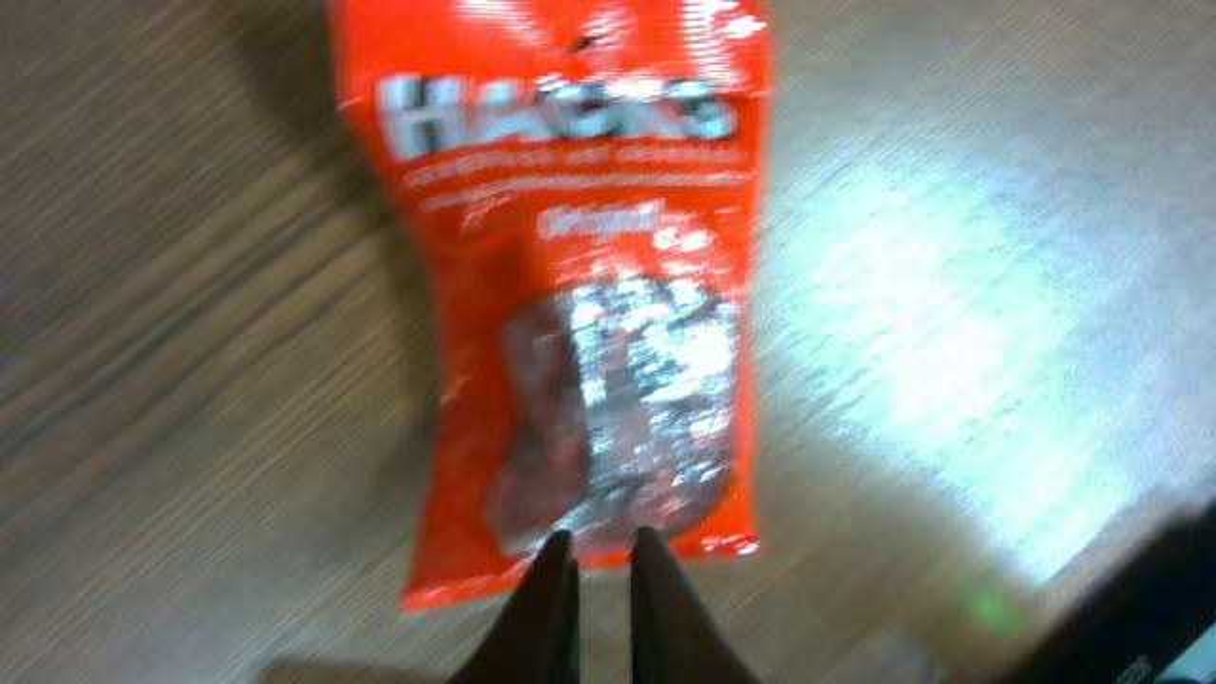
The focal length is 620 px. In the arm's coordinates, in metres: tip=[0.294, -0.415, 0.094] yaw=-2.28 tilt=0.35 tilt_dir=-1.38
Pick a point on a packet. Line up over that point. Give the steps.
Packet: pixel (555, 120)
Spot straight below the gripper: (555, 438)
Error right in the picture ≈ 0.002 m
Error up in the picture ≈ 0.076 m
Picture right, in the arm's axes = (cos(yaw), sin(yaw)) = (cos(-2.28), sin(-2.28)) = (-0.651, -0.759)
Picture up, in the arm's axes = (-sin(yaw), cos(yaw)) = (0.759, -0.651)
Move = error right * picture right + error up * picture up = 0.002 * (-0.651, -0.759) + 0.076 * (0.759, -0.651) = (0.056, -0.051) m
New position = tip + move = (0.294, -0.415) + (0.056, -0.051) = (0.350, -0.466) m
Distance to move = sqrt(0.056^2 + (-0.051)^2) = 0.076 m
Lined up before the move (within 0.02 m)? 0.076 >= 0.02, so no
